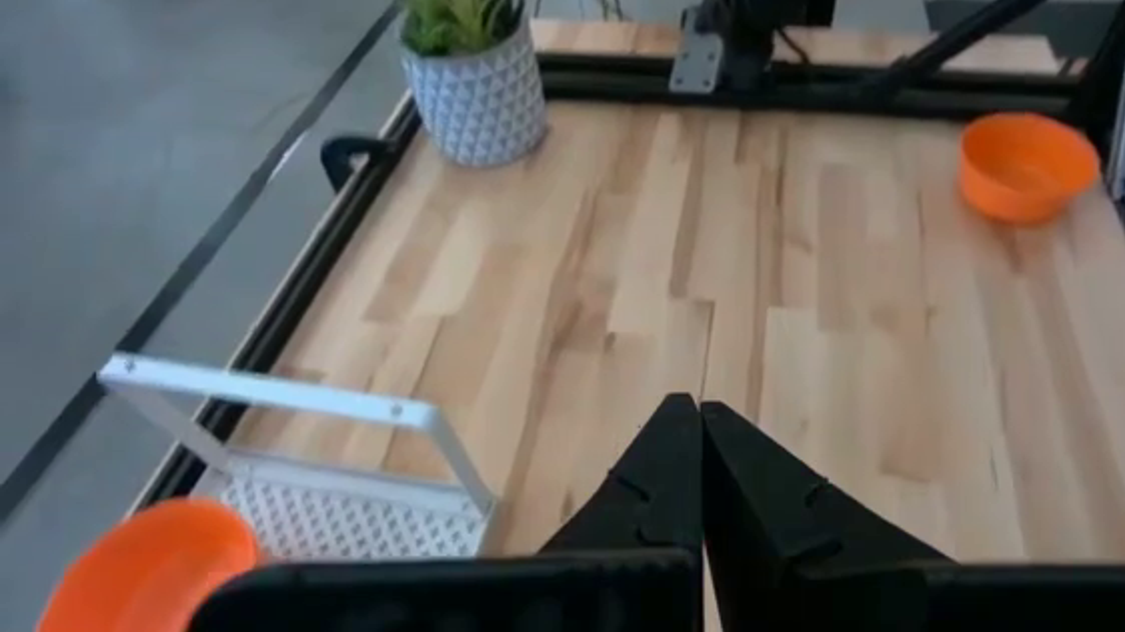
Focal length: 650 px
Tell me if the orange bowl seen at (x=1029, y=161) would slide into a 23 cm opening without touching the sides.
[1] Yes
[2] No
1

